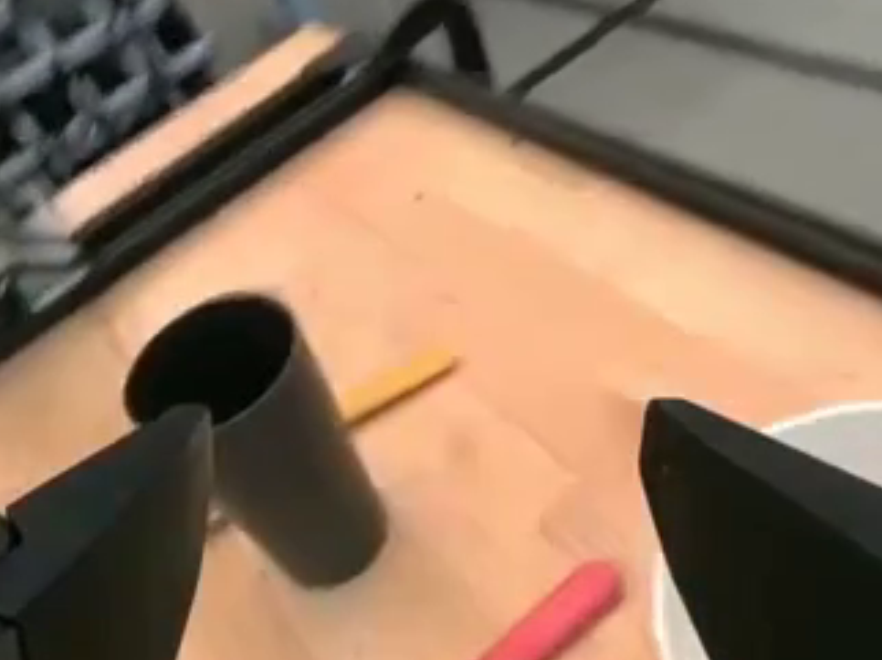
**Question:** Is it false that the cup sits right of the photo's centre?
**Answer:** yes

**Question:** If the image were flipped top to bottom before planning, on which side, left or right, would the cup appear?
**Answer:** left

